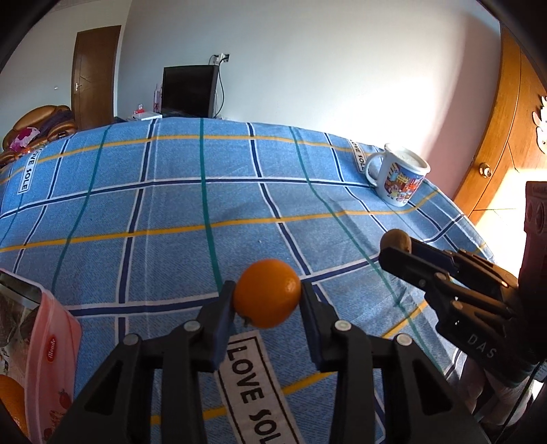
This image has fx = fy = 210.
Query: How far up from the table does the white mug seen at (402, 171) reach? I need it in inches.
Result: ~3.6 inches.
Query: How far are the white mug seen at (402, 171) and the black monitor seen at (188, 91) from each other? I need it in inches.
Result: ~64.5 inches.
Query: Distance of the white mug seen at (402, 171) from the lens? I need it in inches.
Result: ~11.5 inches.
